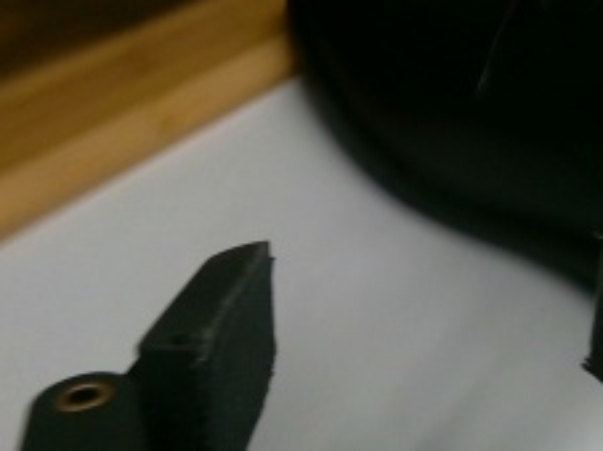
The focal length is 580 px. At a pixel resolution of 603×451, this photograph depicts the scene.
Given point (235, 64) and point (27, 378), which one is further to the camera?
point (235, 64)

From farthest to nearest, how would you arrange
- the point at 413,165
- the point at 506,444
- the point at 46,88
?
the point at 46,88 > the point at 413,165 > the point at 506,444

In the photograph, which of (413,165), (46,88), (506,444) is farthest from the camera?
(46,88)

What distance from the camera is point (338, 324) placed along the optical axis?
204 mm

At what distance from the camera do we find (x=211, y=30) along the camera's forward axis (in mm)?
295

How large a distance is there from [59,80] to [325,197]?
5.17 inches

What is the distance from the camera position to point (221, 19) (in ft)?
0.985

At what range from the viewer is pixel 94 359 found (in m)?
0.198

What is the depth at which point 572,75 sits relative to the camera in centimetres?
19.1

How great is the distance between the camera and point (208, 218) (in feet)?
0.759

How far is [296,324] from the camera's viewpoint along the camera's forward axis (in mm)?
204

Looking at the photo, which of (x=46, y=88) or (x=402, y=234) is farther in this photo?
(x=46, y=88)

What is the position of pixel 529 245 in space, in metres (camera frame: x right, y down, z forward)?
(0.085, 0.007, 0.204)

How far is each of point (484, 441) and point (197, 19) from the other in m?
0.238

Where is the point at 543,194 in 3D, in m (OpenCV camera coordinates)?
(0.085, -0.011, 0.194)

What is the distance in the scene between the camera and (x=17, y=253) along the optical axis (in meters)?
0.223

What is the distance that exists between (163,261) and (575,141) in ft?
0.506

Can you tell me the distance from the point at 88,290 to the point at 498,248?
15.2cm

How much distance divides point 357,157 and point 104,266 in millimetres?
109

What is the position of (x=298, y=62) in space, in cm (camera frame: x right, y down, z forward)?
(0.0, -7.8, 28.2)

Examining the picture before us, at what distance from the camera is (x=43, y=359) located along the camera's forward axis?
0.651ft

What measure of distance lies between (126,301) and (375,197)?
102 millimetres
